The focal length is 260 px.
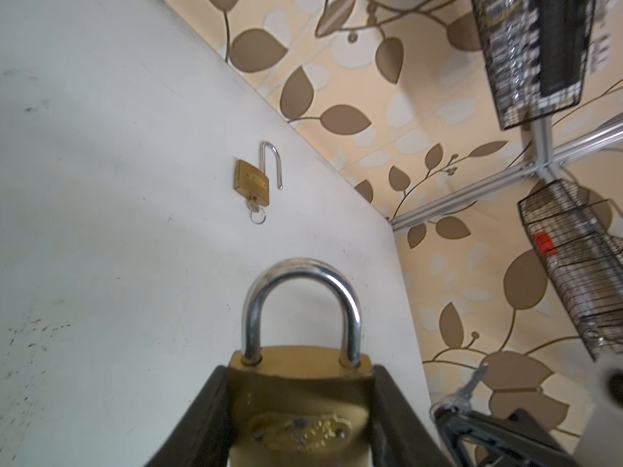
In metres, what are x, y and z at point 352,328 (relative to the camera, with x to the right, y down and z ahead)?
(0.013, 0.028, 0.083)

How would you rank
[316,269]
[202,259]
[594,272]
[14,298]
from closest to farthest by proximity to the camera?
[316,269] → [14,298] → [202,259] → [594,272]

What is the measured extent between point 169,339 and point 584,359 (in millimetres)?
758

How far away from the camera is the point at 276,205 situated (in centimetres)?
41.0

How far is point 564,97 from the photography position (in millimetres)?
375

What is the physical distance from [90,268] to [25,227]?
0.046 m

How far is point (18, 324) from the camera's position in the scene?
156 millimetres

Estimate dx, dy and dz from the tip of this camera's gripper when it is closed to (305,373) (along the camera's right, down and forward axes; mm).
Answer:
(3, -12, -17)

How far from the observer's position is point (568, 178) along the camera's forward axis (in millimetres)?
666

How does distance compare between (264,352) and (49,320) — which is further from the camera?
(49,320)

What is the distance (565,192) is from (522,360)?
14.70 inches

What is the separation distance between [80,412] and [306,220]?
35.8 cm

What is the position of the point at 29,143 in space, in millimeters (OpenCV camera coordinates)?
(-217, -65, 190)

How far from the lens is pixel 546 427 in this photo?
543 millimetres

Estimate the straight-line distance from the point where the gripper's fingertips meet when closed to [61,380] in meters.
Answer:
0.177

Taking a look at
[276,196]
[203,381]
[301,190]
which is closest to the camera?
[203,381]

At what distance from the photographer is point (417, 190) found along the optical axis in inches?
31.07

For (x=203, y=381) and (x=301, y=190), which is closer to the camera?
(x=203, y=381)

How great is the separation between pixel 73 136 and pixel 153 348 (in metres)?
0.185

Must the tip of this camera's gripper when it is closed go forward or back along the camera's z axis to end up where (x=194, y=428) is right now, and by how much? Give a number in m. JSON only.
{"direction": "back", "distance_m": 0.030}

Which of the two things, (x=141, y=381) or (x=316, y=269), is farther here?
(x=141, y=381)

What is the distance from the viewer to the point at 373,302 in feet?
1.852

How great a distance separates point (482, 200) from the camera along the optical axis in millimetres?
783

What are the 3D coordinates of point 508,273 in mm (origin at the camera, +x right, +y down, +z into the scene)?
(494, 95, 678)

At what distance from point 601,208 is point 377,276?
0.508 m

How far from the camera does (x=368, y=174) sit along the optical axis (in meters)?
0.724

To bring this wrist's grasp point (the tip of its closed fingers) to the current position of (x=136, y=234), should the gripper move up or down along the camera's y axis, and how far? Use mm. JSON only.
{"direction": "up", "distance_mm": 50}
